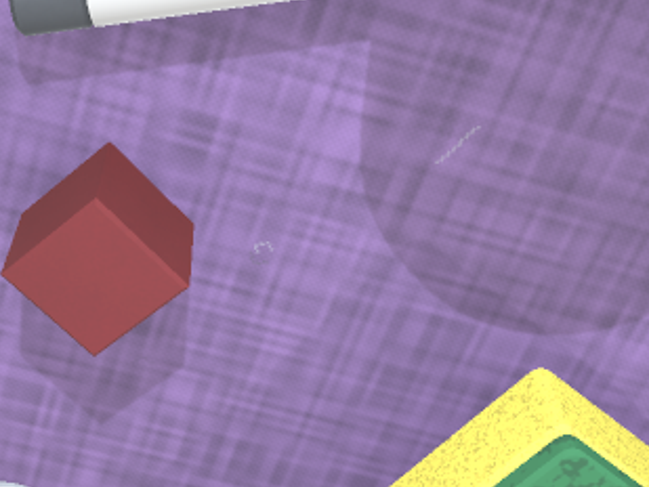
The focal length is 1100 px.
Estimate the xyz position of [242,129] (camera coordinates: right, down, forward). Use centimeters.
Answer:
(-1.6, -2.2, 20.7)

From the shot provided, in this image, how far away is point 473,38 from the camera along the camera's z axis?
201 millimetres

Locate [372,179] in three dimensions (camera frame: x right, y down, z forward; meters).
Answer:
(0.009, -0.013, 0.214)

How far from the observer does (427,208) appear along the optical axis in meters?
0.219

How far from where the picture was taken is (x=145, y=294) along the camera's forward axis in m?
0.196

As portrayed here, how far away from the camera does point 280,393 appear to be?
240mm

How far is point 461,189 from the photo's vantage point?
0.712ft

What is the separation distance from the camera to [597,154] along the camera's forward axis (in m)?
0.215

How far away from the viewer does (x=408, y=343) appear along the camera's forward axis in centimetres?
23.5

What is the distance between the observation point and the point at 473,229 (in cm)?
22.2

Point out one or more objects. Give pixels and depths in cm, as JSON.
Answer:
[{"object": "cube", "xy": [101, 250], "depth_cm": 19.0}]
